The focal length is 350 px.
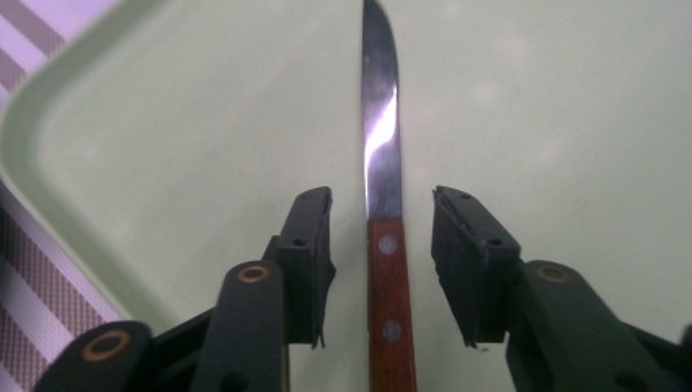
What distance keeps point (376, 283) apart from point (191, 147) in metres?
0.092

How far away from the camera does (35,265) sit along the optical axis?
138mm

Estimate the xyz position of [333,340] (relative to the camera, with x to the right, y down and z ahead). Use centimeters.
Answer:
(-0.4, 5.0, 12.1)

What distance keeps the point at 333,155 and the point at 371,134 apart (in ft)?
0.056

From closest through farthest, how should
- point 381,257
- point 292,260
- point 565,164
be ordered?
1. point 292,260
2. point 381,257
3. point 565,164

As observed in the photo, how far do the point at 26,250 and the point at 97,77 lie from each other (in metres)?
0.077

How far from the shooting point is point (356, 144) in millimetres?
140

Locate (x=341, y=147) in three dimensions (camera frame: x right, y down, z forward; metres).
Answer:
(-0.001, -0.019, 0.140)

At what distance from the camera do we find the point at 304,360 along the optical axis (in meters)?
0.120

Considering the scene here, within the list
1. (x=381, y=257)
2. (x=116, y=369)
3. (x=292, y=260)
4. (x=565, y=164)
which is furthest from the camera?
(x=565, y=164)

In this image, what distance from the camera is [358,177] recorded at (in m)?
0.137

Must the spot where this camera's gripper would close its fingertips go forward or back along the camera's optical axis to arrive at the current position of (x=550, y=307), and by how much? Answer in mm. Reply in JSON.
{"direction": "back", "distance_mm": 55}

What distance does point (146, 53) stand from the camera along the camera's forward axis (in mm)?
156

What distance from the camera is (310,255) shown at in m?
0.069

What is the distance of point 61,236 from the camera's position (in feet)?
0.412

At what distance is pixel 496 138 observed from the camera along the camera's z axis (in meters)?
0.139

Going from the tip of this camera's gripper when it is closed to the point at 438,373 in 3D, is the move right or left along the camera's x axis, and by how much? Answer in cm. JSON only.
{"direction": "right", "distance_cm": 2.1}

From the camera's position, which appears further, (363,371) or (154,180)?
(154,180)

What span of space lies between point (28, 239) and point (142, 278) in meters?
0.055

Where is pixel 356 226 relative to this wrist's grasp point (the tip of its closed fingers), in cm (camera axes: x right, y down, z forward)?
(-0.6, 0.5, 1.9)

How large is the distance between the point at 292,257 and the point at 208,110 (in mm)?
103

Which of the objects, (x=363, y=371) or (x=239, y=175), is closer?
(x=363, y=371)

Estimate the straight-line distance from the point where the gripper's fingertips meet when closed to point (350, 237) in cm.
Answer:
2.2

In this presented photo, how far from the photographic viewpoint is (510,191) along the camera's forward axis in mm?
134

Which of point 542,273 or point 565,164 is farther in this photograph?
point 565,164

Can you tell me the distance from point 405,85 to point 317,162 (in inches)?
1.93

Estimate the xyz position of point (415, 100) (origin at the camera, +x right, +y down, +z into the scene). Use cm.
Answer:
(2.9, -3.9, 14.4)
